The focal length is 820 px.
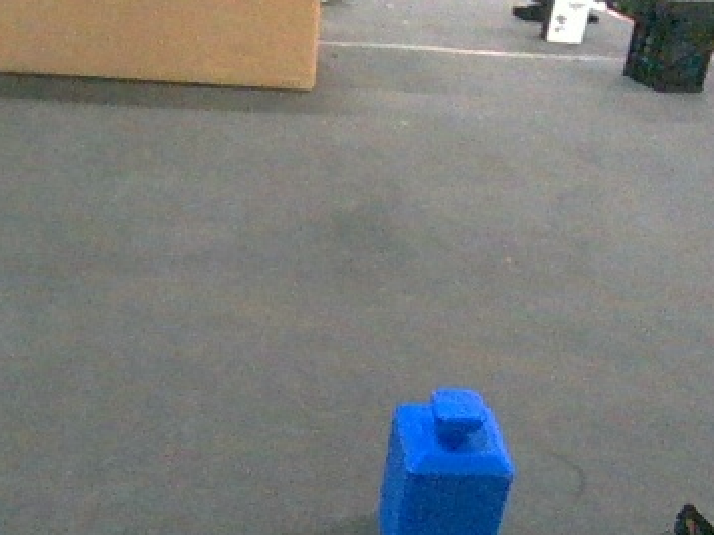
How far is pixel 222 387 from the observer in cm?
49.5

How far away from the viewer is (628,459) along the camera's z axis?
472mm

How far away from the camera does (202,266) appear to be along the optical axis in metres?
0.648

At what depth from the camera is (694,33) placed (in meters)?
1.324

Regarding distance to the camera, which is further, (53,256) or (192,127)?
(192,127)

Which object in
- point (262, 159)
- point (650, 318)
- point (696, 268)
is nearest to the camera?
point (650, 318)

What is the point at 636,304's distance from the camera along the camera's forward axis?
0.656 m

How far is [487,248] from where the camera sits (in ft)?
2.404

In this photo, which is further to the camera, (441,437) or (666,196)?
(666,196)

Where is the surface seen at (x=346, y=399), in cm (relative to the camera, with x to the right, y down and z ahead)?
(-0.7, 8.1, 49.7)

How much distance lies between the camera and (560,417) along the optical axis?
503mm

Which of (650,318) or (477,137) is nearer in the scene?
(650,318)

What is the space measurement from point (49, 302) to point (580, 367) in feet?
1.234

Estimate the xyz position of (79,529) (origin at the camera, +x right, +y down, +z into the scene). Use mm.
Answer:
(-135, 128, 375)

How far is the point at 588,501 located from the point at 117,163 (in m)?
0.612

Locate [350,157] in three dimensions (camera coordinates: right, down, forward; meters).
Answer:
(-0.009, -0.121, 0.929)

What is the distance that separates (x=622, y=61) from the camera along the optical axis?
157.1cm

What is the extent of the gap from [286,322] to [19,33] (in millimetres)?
778

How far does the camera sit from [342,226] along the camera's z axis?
2.456 ft

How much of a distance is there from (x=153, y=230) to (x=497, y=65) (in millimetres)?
909

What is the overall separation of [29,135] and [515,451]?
700 millimetres

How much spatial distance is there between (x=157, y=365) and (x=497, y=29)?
4.792 feet

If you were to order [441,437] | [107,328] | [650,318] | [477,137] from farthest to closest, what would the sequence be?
[477,137] > [650,318] > [107,328] > [441,437]
